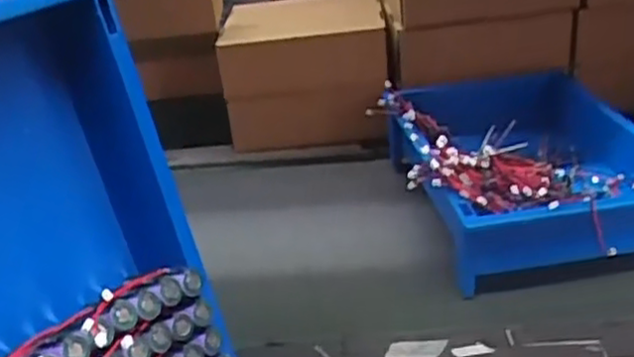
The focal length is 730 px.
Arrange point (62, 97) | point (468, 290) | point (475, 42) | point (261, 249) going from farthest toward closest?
point (475, 42) → point (261, 249) → point (468, 290) → point (62, 97)

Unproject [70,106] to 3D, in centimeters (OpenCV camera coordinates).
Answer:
(-15.4, -4.5, 45.6)

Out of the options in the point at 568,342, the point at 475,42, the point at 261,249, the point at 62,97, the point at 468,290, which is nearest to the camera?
the point at 62,97

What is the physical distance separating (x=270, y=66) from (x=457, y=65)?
275 millimetres

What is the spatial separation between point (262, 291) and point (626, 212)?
12.73 inches

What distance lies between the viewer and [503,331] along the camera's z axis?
592mm

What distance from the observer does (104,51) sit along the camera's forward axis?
433mm

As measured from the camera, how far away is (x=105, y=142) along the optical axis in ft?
1.529

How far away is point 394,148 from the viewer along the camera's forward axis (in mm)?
903

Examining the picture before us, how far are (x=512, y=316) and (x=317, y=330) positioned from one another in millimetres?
162

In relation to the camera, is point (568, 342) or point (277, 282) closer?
point (568, 342)

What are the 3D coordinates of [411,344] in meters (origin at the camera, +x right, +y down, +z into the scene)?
(0.075, 0.132, 0.582)

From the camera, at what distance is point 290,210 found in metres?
0.841

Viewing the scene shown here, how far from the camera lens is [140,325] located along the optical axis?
44.4cm

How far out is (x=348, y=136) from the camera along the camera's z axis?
37.48 inches

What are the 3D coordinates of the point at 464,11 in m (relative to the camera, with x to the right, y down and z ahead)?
(0.174, -0.197, 0.872)

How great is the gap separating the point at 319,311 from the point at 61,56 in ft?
1.058

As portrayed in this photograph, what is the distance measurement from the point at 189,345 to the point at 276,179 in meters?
0.442

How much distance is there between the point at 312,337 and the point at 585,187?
31.0 centimetres

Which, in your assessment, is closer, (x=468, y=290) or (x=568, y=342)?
(x=568, y=342)

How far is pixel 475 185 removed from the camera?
0.632 metres

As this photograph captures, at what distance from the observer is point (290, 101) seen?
908mm

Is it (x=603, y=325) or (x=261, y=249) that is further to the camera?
(x=261, y=249)
